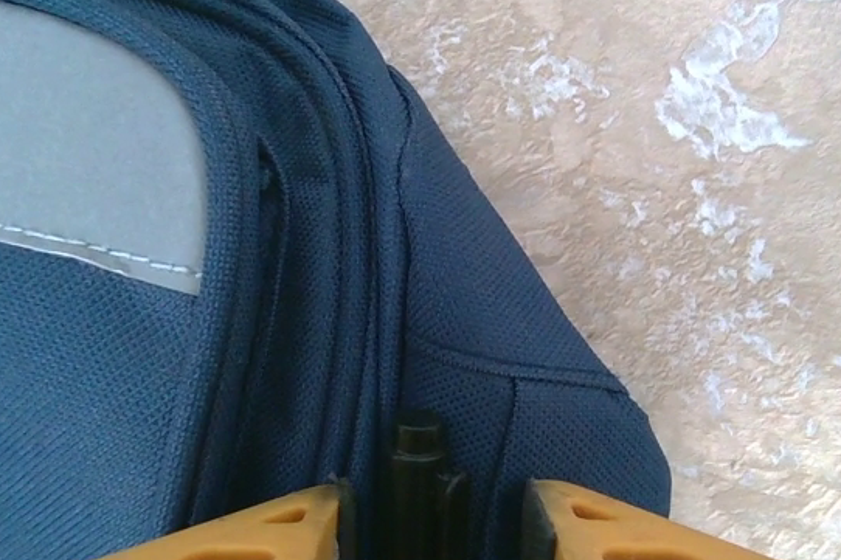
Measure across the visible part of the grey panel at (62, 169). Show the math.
Physical size ≈ 3.3 cm
Edge pixels: (41, 251), (99, 36)
Size in pixels = sqrt((99 - 41)^2 + (251 - 36)^2) = 223 px
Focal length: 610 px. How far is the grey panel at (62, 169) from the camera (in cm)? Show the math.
Depth = focal length * physical size / size in pixels = 610 * 3.3 / 223 = 9.0 cm
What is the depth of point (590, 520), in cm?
7.9
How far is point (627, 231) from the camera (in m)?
0.136
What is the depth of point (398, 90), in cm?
11.0
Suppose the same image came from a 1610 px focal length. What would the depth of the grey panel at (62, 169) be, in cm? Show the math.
Depth = focal length * physical size / size in pixels = 1610 * 3.3 / 223 = 23.8 cm
